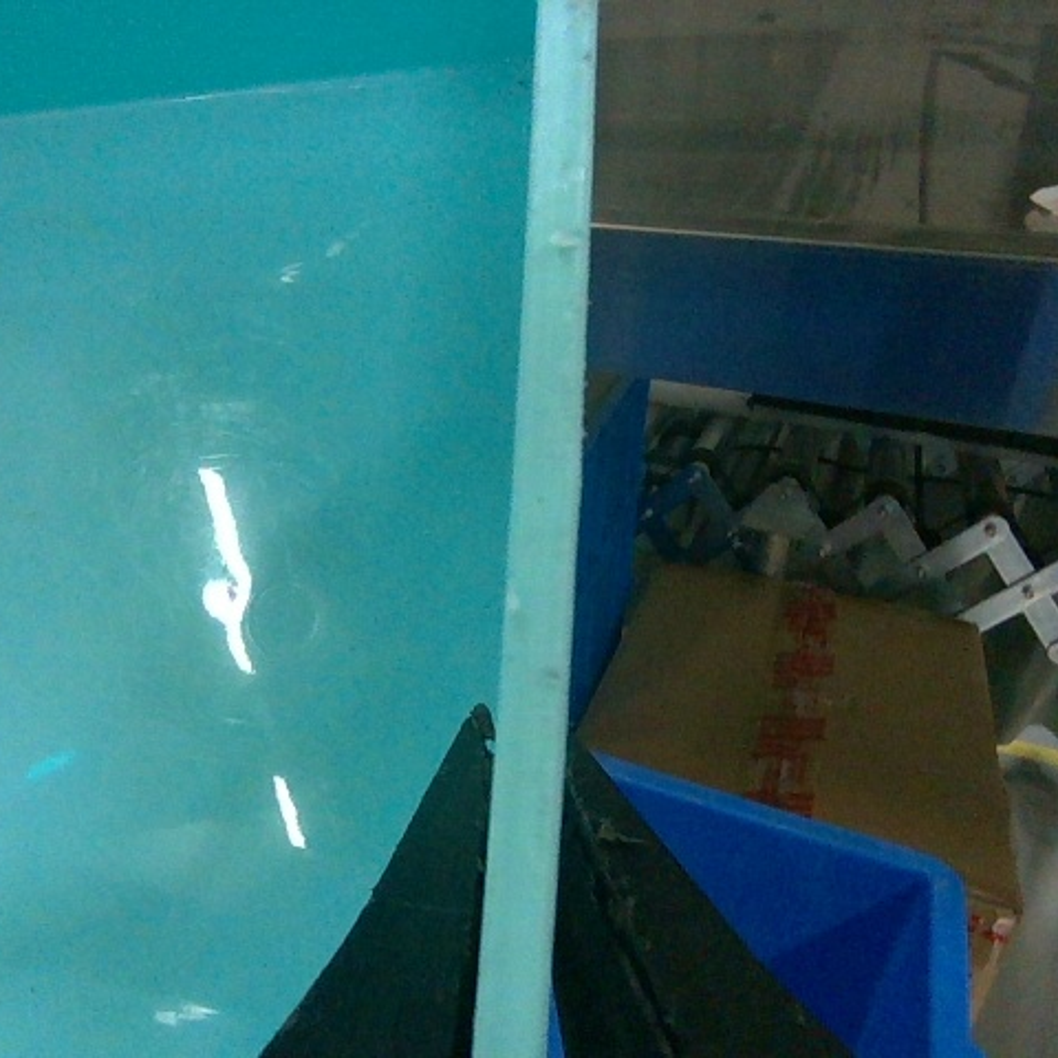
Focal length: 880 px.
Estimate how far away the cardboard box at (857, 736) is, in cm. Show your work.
Actual size ≈ 43.8 cm
Edges: (645, 595), (1008, 837)
Size in the image = √((1008 − 645)² + (837 − 595)²) = 436 px
Depth = focal length × actual size ÷ size in the image = 880 × 43.8 ÷ 436 = 88.4 cm
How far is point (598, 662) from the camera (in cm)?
95.9
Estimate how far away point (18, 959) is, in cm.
16.5
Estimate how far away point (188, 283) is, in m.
0.174
